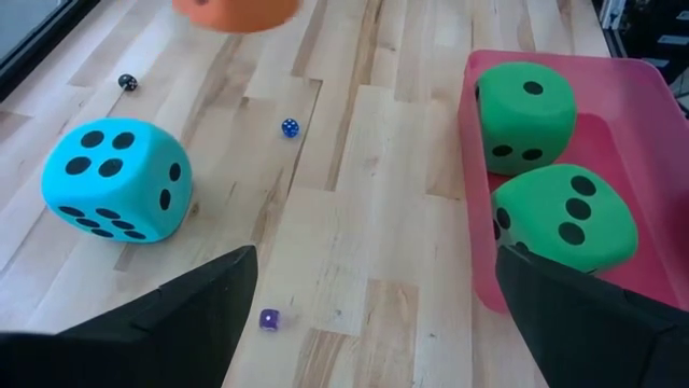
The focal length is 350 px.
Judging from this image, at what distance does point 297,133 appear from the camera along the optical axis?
0.379 metres

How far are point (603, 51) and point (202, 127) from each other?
521 millimetres

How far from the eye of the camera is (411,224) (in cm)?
32.4

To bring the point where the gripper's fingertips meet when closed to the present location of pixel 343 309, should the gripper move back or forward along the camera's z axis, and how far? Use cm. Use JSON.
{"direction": "forward", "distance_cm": 17.3}

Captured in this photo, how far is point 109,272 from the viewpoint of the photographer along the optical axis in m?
0.297

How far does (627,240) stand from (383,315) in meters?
0.177

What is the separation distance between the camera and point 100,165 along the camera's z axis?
0.258 meters

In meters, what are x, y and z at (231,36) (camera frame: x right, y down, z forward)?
(-0.156, -0.217, 0.467)

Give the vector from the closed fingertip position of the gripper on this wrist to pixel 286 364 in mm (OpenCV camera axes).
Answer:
(-56, 107, 152)

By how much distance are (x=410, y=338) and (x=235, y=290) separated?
21.6 centimetres

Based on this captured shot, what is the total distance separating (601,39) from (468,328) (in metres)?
0.455

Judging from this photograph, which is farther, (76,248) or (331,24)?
(331,24)

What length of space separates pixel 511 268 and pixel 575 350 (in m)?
0.027

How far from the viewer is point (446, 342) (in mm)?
270

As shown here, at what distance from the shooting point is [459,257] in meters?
0.307

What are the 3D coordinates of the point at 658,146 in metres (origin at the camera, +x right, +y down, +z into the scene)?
(0.294, -0.048, 0.326)

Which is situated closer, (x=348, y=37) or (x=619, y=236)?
(x=619, y=236)

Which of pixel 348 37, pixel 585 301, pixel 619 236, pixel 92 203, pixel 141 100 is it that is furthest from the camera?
pixel 348 37

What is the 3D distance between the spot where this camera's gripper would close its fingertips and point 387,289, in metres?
0.193

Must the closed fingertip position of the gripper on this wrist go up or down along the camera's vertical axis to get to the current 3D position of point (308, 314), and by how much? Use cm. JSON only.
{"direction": "down", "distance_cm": 7.5}

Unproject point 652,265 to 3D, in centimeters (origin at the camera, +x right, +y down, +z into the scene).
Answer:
(26.7, 6.0, 30.2)

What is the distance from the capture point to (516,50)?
459 mm

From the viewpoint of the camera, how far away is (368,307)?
0.284 m

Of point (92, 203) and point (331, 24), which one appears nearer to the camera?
point (92, 203)

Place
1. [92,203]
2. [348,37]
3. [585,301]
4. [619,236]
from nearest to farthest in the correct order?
[585,301] → [619,236] → [92,203] → [348,37]

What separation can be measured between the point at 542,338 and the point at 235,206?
0.291m

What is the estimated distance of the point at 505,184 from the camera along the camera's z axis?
262mm
